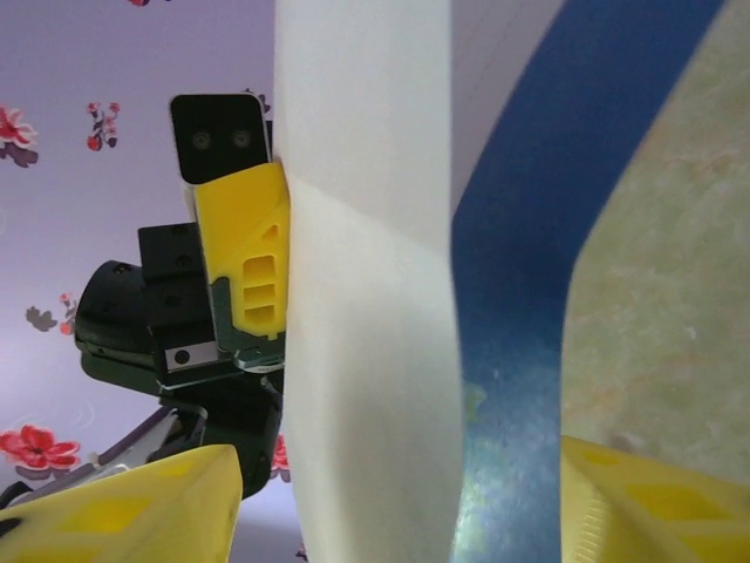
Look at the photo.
(1) How far is it from the fingertips to the paper at 373,425?
Solution: ~1.2 cm
